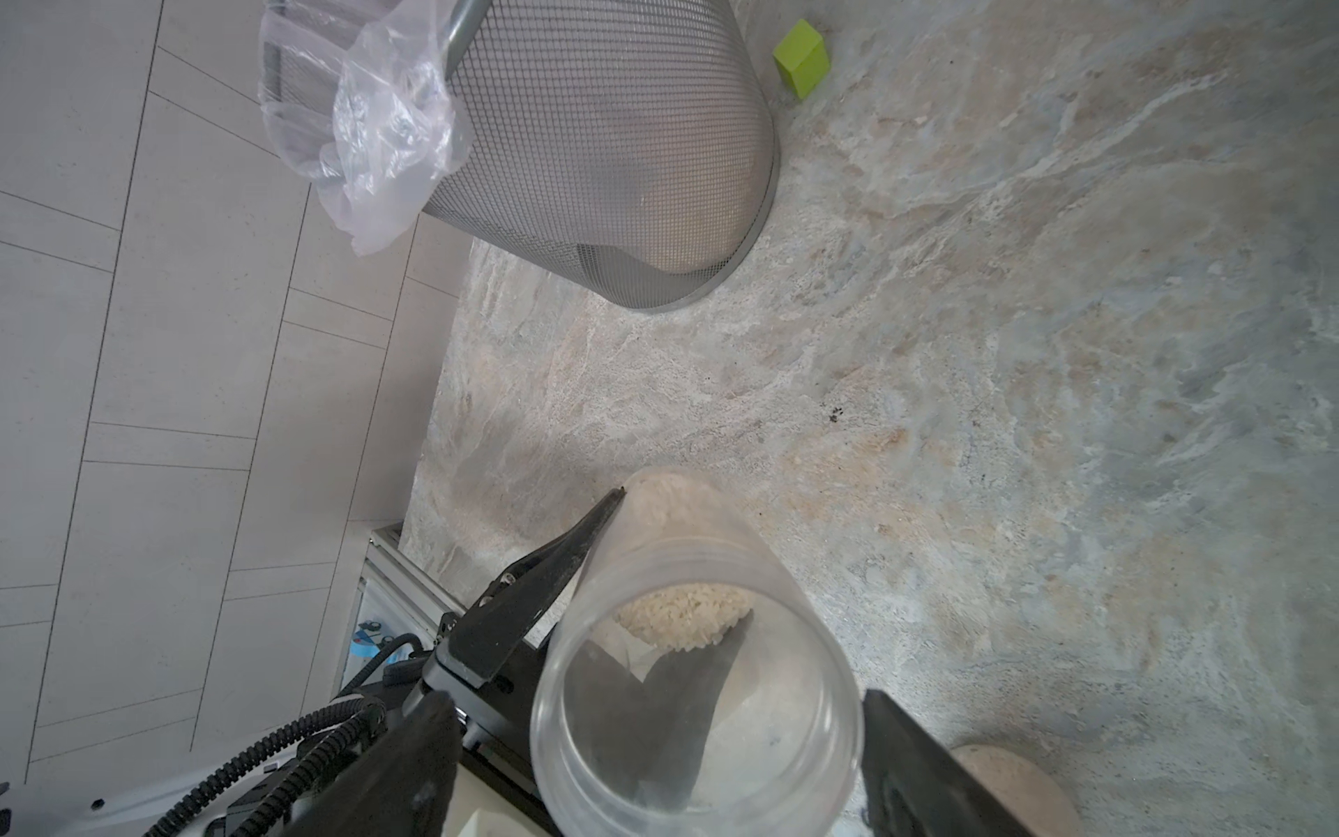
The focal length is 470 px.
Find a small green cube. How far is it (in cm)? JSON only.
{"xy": [801, 58], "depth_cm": 37.0}
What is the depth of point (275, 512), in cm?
61.9
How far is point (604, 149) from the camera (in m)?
0.26
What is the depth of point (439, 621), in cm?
61.0
